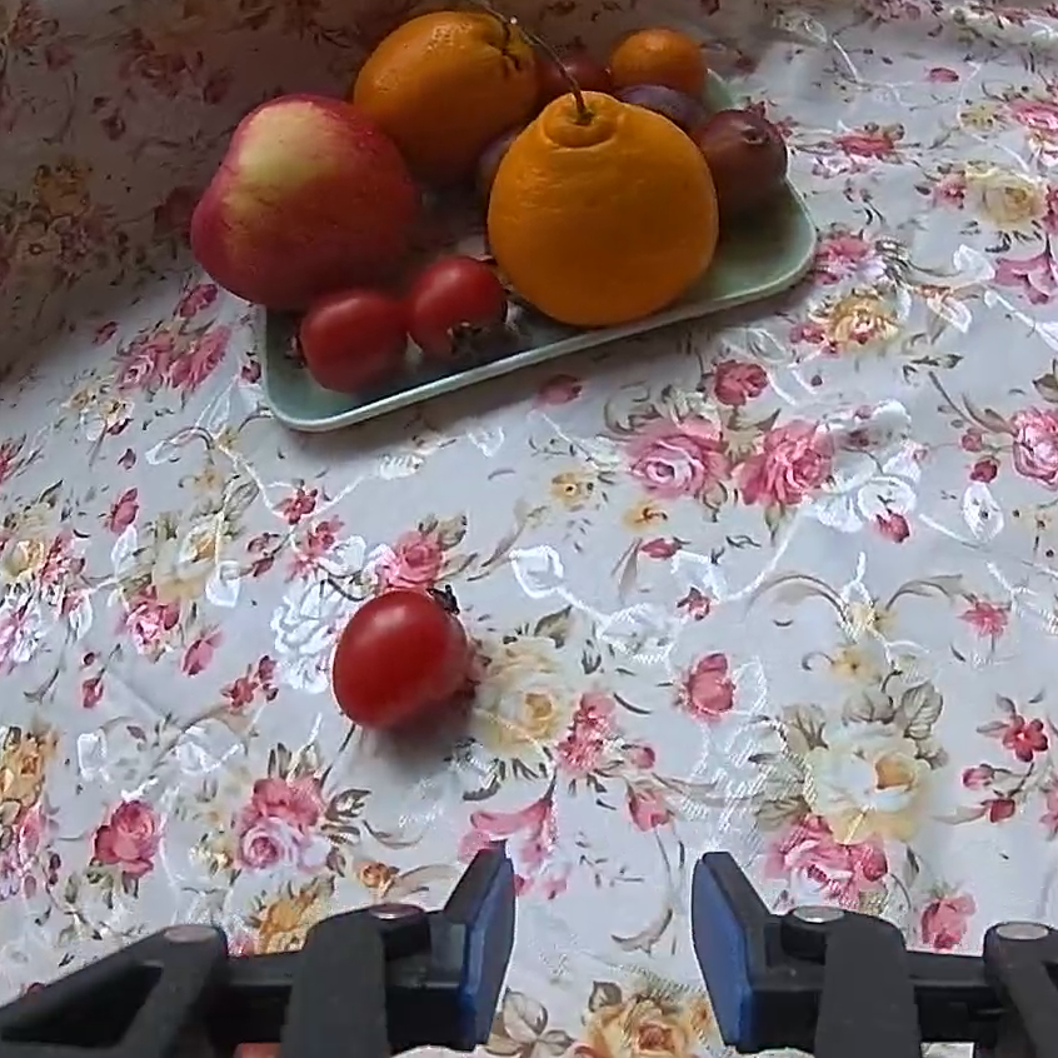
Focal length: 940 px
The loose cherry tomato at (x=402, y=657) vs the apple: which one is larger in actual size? the apple
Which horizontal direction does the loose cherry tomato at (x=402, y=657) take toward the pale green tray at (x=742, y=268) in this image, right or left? right
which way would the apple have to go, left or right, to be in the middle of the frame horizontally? right
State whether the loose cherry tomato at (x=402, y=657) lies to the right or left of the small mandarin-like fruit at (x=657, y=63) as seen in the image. left
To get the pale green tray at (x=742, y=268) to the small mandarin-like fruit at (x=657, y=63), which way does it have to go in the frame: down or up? up
